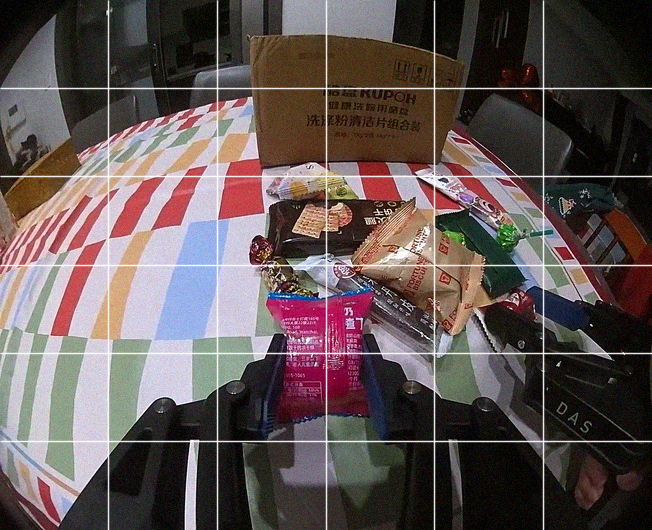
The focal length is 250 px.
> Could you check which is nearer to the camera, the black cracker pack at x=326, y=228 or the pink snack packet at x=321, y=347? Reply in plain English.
The closer one is the pink snack packet.
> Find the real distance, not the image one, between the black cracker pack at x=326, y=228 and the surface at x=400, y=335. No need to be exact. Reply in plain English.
It's about 9cm.
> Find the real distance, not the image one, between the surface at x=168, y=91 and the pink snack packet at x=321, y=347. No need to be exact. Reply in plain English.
Approximately 178cm.
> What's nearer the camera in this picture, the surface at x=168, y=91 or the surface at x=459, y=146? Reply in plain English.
The surface at x=459, y=146 sits closer.
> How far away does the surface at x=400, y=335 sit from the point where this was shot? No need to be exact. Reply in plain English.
I'd estimate 14cm.
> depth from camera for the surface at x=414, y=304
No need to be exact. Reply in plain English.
The camera is 14cm from the surface at x=414, y=304.
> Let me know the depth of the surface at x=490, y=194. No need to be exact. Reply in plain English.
Roughly 26cm.
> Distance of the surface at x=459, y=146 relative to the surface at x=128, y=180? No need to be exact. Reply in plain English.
About 55cm.
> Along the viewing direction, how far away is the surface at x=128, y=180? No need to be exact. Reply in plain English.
About 26cm from the camera.
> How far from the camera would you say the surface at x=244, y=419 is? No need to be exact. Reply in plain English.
Estimated at 6cm.
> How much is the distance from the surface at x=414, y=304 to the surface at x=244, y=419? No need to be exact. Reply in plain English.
approx 11cm
